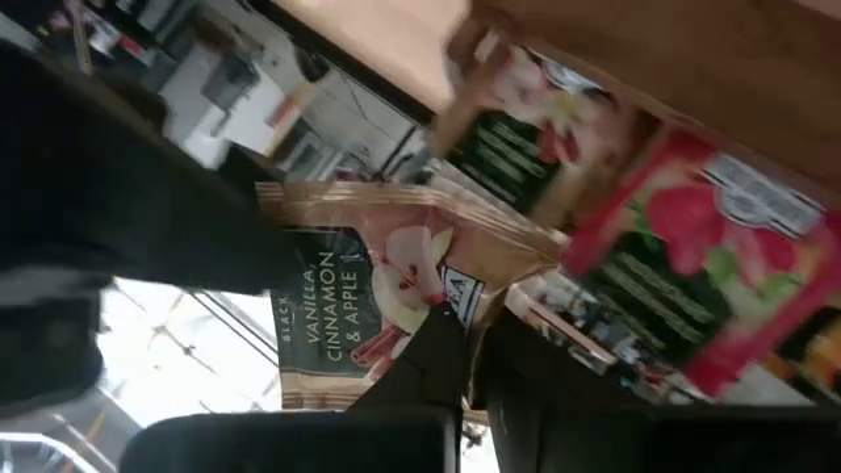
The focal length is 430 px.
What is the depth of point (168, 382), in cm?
335.5
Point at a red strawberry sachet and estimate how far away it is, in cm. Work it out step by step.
Pixel: (704, 255)
Endpoints: (633, 177), (794, 326)
Span in the image = √((794 − 633)² + (326 − 177)²) = 219 px
Real span ≈ 7.1 cm
Depth = focal length × real span ÷ span in the image = 430 × 7.1 ÷ 219 = 13.9 cm
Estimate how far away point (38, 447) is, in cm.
298.1
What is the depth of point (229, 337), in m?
3.456
